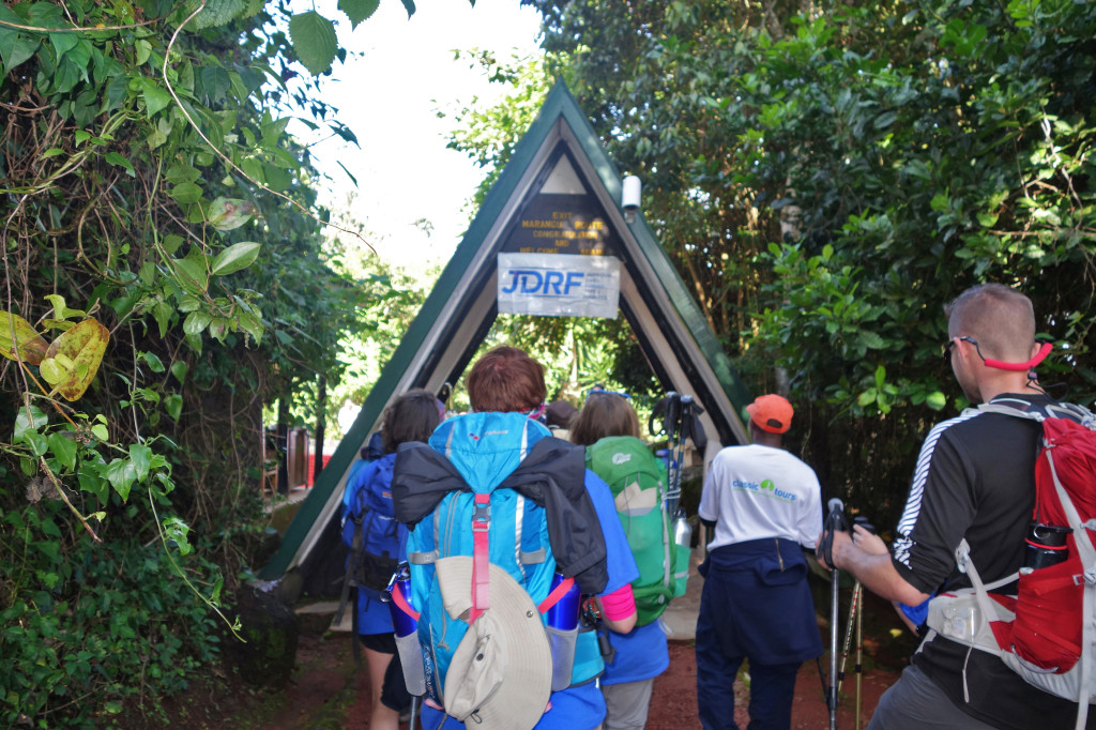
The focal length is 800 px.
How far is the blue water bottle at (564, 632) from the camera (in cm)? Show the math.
Endpoints: (563, 577), (554, 692)
Physical span ≈ 36.5 cm
Span in the image = √((563 - 554)² + (692 - 577)²) = 115 px
Distance = focal length × physical span / span in the image = 800 × 36.5 / 115 = 253.9 cm
